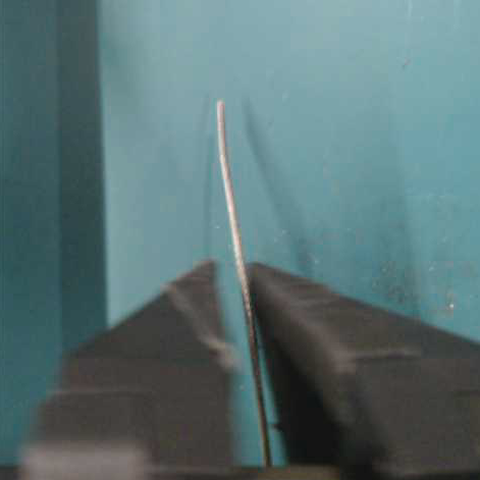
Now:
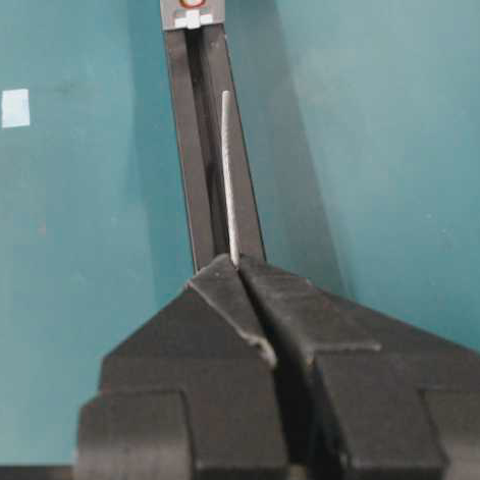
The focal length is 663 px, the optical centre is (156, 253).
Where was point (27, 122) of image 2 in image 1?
out of view
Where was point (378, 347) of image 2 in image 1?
on the gripper
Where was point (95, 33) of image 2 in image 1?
out of view
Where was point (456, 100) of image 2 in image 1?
[280, 75]
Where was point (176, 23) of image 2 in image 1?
out of view
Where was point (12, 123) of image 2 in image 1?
out of view
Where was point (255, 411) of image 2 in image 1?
on the gripper
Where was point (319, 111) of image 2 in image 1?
[120, 80]
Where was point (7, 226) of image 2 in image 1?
out of view
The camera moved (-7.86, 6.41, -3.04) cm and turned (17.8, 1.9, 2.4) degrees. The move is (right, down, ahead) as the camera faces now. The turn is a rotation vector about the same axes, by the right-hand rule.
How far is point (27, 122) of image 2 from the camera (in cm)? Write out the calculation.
Same point in image 1: out of view, so can't triangulate
Depth ~ 25.1 cm
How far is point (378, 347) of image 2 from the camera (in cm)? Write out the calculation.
Same point in image 1: it moves with the camera, so can't triangulate
Depth ~ 8.9 cm
